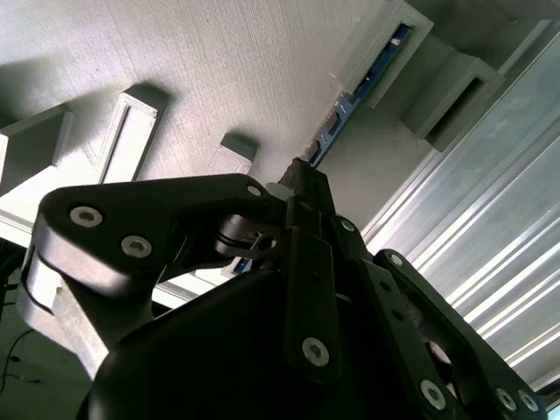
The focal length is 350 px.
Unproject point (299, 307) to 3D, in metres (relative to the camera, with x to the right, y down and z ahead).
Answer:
(0.005, 0.022, 0.075)

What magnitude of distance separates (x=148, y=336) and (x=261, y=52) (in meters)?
0.12

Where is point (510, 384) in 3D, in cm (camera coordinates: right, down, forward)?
(5.8, 4.5, 8.6)

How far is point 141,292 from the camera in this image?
7.3 cm

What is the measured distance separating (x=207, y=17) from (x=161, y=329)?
0.13 meters

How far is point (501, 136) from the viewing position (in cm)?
17.0

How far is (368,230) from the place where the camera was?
0.652ft

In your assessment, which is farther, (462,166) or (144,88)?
(462,166)

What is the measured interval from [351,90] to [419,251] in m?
0.12

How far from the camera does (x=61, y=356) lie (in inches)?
57.42

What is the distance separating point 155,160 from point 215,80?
52mm

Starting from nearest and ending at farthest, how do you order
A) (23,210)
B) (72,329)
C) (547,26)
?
1. (72,329)
2. (547,26)
3. (23,210)

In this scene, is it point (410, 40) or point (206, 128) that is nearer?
point (410, 40)

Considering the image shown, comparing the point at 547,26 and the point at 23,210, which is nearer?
the point at 547,26

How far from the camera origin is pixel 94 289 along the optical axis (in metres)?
0.07

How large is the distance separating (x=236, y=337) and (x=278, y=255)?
0.03m

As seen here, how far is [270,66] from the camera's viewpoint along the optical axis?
15.1cm

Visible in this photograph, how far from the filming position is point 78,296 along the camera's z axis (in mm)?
70

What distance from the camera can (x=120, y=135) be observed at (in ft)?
0.52

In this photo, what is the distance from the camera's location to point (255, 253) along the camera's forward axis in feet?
0.37

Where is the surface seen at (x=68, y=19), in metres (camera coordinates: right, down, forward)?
(-0.088, -0.079, 0.144)

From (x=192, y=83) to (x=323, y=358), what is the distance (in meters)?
0.13

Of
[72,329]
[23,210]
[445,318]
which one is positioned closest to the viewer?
[72,329]
